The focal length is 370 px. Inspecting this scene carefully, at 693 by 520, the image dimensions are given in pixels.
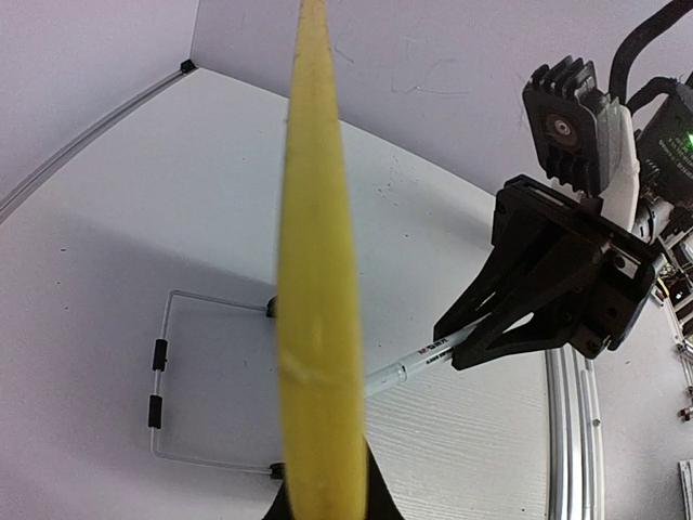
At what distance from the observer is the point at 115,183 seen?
39.4 cm

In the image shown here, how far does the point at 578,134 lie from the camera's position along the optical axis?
112mm

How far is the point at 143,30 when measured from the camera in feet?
1.548

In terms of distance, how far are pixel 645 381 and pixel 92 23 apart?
1075 mm

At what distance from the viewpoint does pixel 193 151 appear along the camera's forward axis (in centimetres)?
47.4

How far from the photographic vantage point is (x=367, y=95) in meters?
0.638

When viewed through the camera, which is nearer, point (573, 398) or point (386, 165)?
point (573, 398)

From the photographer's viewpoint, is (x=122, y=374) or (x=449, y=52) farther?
(x=449, y=52)

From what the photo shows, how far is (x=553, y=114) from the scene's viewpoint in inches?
4.58

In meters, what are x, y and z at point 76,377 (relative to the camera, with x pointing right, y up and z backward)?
(-0.226, -0.107, -0.252)

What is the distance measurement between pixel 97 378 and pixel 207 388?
0.100 m

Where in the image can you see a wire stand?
(159,381)

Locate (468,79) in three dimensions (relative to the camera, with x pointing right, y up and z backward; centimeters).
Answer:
(23.0, 30.5, -57.2)

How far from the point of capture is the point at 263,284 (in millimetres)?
381

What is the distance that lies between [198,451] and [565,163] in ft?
1.032

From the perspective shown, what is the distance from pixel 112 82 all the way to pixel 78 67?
90mm

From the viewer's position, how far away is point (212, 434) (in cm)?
27.0

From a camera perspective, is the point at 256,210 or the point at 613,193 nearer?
the point at 613,193
